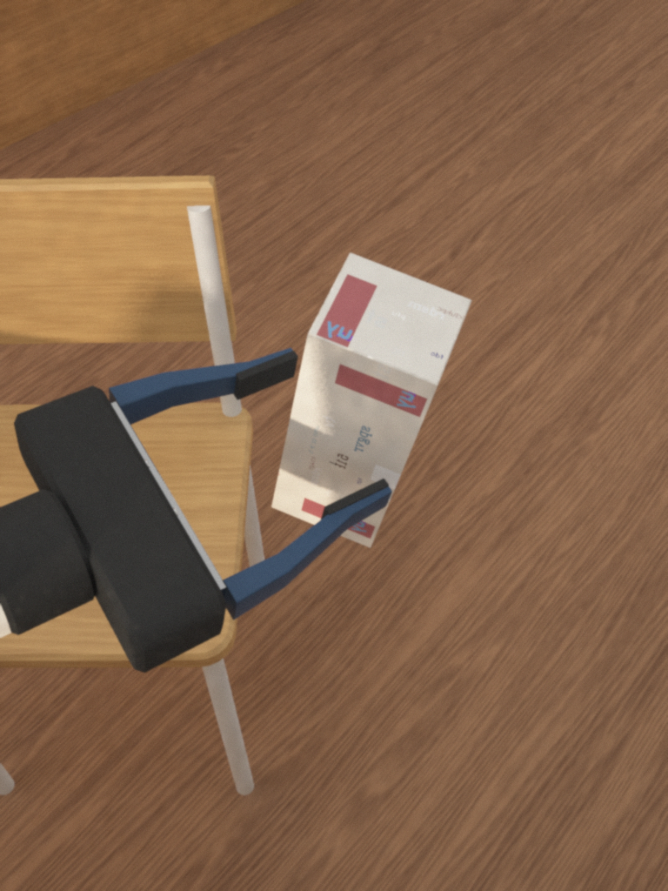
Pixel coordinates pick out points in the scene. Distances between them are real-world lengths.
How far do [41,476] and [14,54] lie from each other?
2.386 m

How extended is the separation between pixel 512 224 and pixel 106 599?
2.095 metres

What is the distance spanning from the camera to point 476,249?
237.4 centimetres

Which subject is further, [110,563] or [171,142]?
[171,142]

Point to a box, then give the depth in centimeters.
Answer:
(364, 388), 53.4 centimeters

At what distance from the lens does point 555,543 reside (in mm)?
1827

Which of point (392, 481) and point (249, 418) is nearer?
point (392, 481)

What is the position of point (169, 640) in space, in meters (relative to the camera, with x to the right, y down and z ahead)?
(-0.083, 0.099, 0.500)

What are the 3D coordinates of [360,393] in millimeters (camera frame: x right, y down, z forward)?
(14, -28, 539)

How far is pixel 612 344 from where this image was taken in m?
2.154

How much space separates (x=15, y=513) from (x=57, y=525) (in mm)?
24

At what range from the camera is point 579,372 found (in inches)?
82.77

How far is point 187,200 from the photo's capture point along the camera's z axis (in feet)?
3.810

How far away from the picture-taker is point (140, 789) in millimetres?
1554

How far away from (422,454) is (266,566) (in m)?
1.455

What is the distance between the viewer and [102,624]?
4.006ft

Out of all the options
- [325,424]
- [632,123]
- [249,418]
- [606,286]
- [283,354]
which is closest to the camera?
[325,424]

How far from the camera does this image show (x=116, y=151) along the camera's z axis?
8.800 ft
